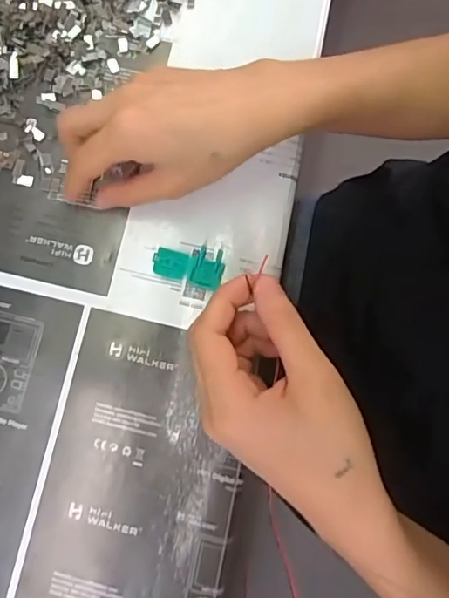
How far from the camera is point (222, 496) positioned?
0.327 m

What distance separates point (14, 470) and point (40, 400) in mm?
40

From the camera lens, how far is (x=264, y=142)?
0.935ft

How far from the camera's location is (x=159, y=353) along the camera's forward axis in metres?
0.331

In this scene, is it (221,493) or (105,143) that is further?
(221,493)

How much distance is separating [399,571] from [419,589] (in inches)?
0.53

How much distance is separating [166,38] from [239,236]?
0.493 ft

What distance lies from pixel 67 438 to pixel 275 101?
22.7 cm

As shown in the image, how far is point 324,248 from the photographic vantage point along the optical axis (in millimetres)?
431

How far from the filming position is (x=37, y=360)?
1.061ft

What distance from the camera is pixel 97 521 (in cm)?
31.9

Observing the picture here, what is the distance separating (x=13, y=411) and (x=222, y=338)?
0.473 feet

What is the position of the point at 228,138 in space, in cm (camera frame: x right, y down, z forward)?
(0.1, -8.8, 27.6)

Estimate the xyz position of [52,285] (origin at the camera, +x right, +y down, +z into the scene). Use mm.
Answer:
(-110, -10, 328)

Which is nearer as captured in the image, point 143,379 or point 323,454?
point 323,454

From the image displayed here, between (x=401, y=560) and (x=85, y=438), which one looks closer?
(x=401, y=560)

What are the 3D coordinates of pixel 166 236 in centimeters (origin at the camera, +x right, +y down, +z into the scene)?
(-3.9, -4.2, 33.7)

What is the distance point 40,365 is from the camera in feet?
1.061

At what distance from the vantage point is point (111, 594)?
0.318m

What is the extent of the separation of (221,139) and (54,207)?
125 mm

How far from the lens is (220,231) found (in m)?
0.341
